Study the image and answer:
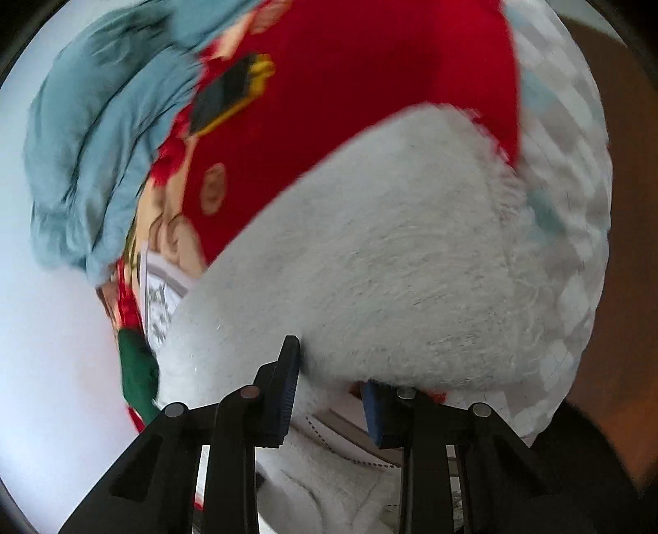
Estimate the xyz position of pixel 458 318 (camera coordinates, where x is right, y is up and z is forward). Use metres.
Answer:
(0.052, -0.016, 0.091)

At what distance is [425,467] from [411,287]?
0.230 feet

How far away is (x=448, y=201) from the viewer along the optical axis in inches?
3.77

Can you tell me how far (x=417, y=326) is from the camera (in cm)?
9.8

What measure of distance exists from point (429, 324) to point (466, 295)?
1.9 centimetres

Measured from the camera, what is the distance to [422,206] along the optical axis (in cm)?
10.0

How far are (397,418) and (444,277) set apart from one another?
5.7 cm

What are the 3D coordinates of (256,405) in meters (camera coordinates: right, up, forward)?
(-0.025, -0.043, 0.076)

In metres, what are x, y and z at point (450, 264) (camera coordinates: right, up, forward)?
(0.050, 0.006, 0.094)

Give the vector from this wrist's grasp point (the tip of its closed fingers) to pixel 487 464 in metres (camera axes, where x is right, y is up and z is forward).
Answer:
(0.042, -0.014, -0.085)

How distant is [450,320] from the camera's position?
93 millimetres

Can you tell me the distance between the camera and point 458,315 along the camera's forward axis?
91mm

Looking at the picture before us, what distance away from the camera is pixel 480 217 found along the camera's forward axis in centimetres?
9.0

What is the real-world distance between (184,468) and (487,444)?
8.9 cm

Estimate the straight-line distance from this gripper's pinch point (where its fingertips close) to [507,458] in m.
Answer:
0.100

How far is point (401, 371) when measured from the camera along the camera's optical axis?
9.6cm

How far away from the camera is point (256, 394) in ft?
0.259

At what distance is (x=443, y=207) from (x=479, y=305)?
4.4 centimetres

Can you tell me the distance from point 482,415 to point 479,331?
0.035m

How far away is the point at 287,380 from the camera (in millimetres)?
96
